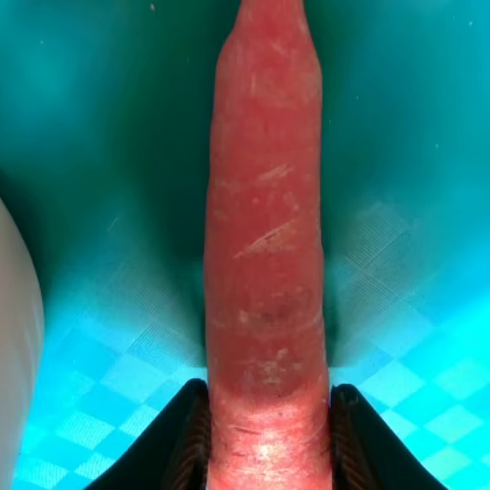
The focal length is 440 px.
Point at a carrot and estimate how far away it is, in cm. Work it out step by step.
Pixel: (264, 253)
Edge pixels: (206, 246), (320, 244)
Apparent size = √((320 − 206)² + (246 − 244)²) = 114 px
True size ≈ 1.9 cm
Distance = focal length × true size / apparent size = 440 × 1.9 / 114 = 7.3 cm
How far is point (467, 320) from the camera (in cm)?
9.8
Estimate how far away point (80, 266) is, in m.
0.089
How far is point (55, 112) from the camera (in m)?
0.073
